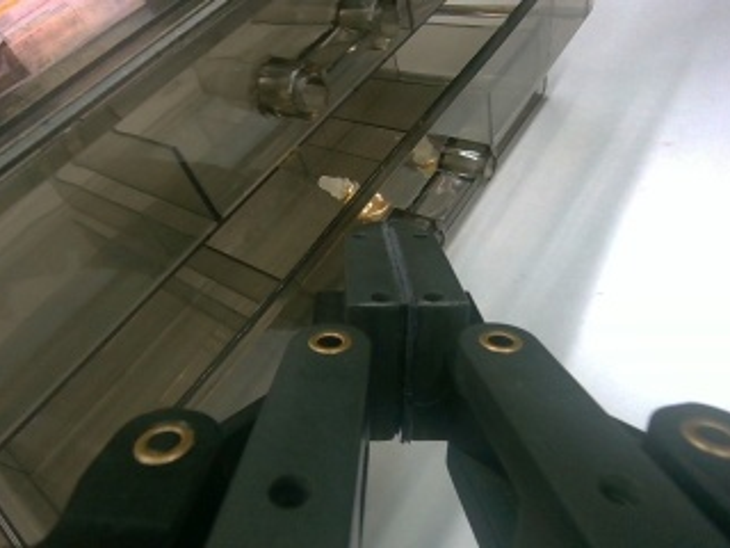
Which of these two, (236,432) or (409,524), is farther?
(409,524)

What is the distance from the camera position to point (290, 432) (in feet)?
0.182

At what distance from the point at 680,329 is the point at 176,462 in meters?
0.135

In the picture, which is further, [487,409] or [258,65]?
[258,65]

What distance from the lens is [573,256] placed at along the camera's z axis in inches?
6.25

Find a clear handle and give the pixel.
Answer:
(290, 81)

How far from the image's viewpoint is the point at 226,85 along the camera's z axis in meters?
0.086

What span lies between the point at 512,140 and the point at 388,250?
4.96 inches

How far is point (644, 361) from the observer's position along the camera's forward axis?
133 mm

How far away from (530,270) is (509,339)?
0.093 meters

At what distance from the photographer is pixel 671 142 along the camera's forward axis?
179 millimetres

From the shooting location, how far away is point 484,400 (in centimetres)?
6.3

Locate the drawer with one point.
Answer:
(247, 229)

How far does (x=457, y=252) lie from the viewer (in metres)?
0.171

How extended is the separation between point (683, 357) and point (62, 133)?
0.481 feet

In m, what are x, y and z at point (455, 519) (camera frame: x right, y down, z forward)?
(0.022, 0.059, 0.120)

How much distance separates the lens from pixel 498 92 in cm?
16.9

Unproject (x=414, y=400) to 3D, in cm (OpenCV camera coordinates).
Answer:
(0.8, 2.1, 8.1)
